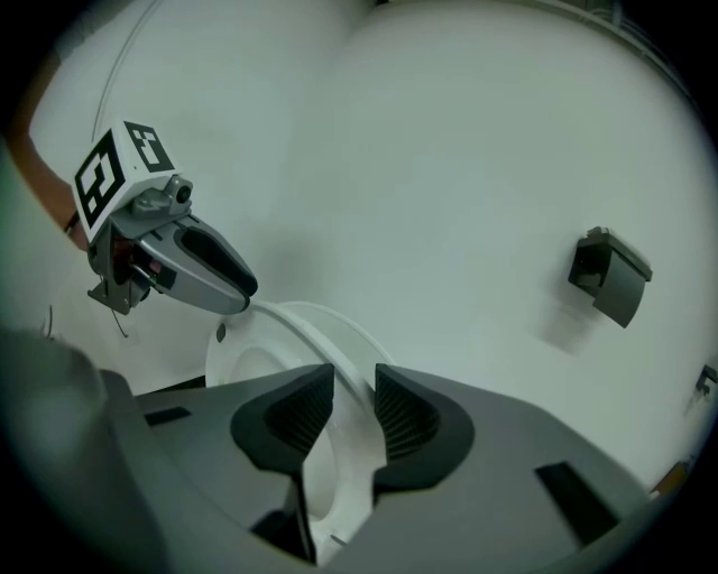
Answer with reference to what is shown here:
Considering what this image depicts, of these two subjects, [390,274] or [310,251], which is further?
[310,251]

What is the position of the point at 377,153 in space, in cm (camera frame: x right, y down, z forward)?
(5.8, -38.8, 42.0)

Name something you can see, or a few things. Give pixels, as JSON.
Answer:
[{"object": "small black box", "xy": [607, 275]}]

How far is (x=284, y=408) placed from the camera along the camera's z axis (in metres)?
0.062

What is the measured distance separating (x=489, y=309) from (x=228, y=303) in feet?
1.470

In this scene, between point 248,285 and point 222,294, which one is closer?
point 222,294

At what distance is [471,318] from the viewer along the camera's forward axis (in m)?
0.337

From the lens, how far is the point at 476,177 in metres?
0.303

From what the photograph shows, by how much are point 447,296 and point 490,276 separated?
0.108 meters

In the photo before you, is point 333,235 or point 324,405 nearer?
point 324,405

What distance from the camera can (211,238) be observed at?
0.475ft

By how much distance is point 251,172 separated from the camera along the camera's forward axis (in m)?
0.556

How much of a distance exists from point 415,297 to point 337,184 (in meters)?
0.426

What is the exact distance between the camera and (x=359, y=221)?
0.468m

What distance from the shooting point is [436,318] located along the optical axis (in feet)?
1.239

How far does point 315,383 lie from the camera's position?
90 millimetres

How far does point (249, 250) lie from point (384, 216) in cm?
51.8

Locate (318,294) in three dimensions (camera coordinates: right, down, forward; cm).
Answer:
(-13.4, 3.2, 56.2)
